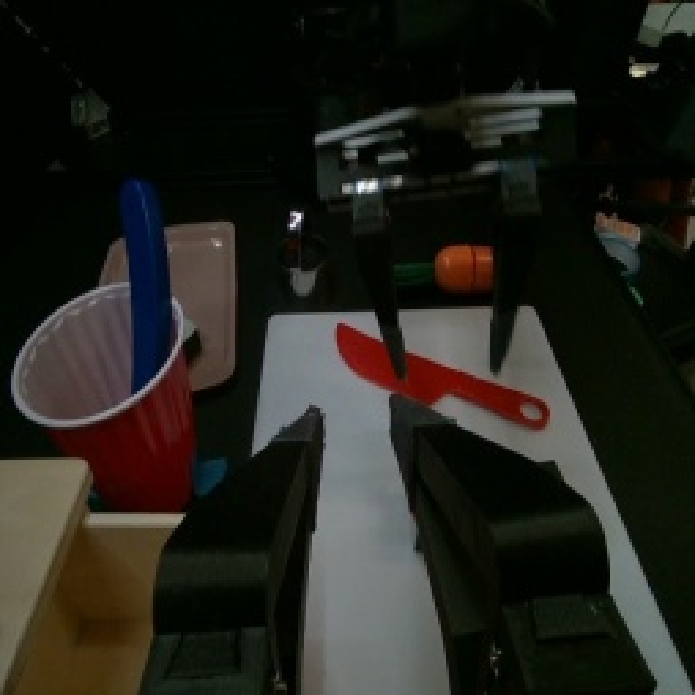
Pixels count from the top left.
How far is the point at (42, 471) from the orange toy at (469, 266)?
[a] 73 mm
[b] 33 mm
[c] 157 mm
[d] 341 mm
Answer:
[d]
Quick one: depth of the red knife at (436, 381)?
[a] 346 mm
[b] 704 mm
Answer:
[a]
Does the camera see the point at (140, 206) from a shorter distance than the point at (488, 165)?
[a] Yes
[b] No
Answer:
[b]
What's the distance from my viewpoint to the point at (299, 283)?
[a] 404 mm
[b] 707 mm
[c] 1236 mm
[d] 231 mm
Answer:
[a]
